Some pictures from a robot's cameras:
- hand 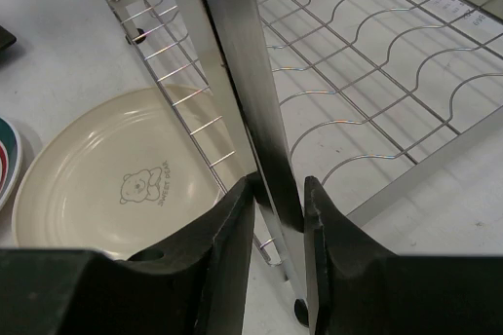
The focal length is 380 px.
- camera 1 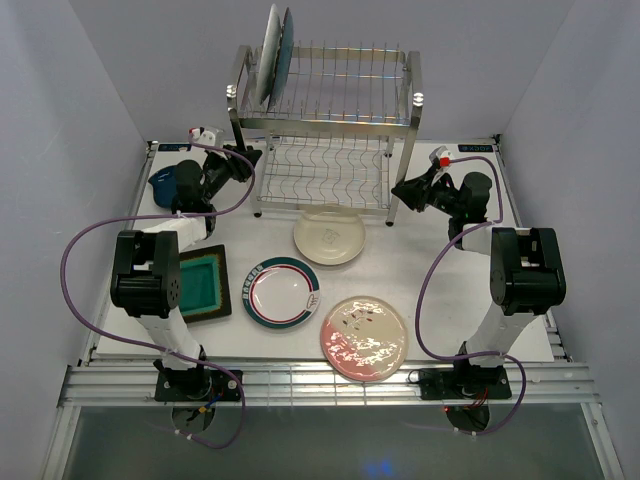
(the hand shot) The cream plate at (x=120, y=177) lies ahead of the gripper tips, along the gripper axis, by 11cm.
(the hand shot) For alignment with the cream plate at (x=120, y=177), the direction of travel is left.
